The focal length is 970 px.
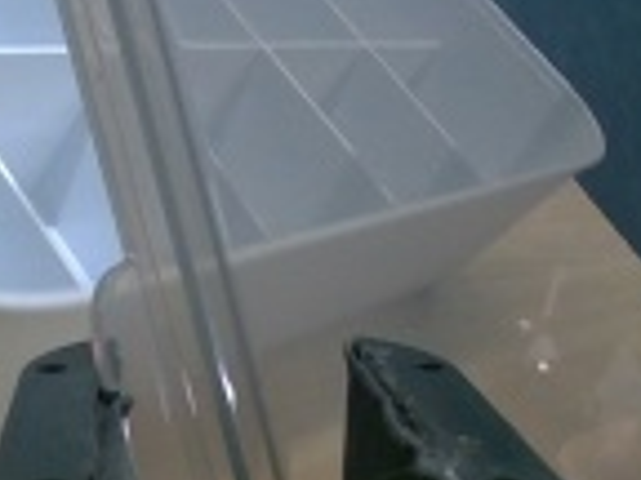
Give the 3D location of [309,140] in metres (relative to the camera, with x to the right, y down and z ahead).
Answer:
(-0.002, -0.015, 0.154)

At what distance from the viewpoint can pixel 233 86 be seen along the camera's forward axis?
0.468 ft

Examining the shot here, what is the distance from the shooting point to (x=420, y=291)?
0.532 feet

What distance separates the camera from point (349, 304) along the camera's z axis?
0.142m

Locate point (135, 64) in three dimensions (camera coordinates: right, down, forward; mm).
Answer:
(-19, -17, 97)

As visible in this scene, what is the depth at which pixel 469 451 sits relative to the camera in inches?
3.23

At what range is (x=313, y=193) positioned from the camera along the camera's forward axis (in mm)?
148

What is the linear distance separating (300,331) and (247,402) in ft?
0.121

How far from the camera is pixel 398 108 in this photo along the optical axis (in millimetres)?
177

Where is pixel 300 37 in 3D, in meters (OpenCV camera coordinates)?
(-0.004, -0.033, 0.166)

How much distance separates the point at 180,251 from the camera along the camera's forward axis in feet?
0.311

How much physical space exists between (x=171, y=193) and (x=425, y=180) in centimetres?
8.6

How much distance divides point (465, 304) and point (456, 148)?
3.0cm

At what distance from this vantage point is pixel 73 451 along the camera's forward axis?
7.9 cm

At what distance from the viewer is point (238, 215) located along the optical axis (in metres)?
0.129
